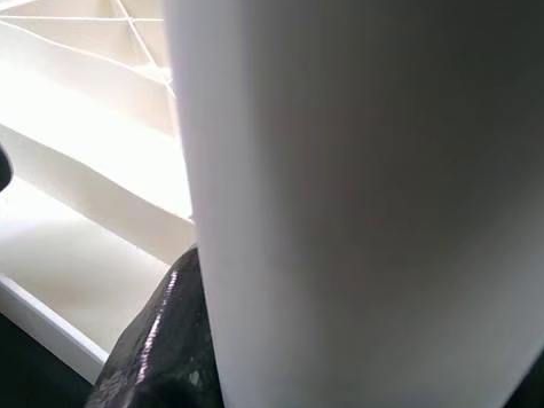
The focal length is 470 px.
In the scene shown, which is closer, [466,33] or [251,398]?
[466,33]

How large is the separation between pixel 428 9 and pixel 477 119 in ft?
0.04

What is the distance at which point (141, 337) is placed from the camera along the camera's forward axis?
0.06 m

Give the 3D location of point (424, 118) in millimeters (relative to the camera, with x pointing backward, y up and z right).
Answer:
(-41, 8, 14)

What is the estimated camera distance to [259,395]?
5.7 centimetres

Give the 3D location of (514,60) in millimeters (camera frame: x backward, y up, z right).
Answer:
(-38, 12, 21)

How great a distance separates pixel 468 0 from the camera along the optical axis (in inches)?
1.42

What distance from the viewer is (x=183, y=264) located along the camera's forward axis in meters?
0.07

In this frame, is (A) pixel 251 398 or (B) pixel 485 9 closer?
(B) pixel 485 9

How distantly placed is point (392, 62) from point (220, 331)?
0.123 feet

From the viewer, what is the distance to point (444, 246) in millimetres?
49

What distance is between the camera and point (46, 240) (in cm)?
17.4

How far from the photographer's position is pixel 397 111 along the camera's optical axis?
1.61 inches

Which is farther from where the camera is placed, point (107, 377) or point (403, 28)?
point (107, 377)

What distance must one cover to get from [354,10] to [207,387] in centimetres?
4.8

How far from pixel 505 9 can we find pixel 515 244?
0.03 meters

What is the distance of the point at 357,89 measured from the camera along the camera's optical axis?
0.133ft

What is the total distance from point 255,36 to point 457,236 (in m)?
0.03

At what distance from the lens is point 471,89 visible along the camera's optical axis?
0.04 metres

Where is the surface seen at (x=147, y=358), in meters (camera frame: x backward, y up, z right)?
(-0.059, -0.019, -0.016)
